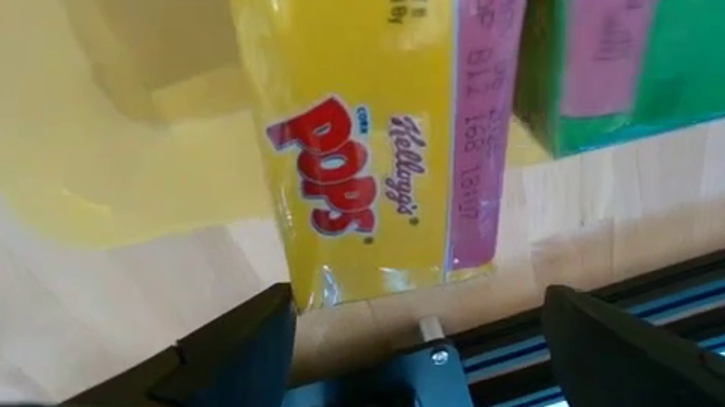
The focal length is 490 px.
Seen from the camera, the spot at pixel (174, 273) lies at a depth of 10 inches.
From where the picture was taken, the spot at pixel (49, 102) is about 8 inches away.
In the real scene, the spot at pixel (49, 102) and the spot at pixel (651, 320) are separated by 13 inches, point to point.
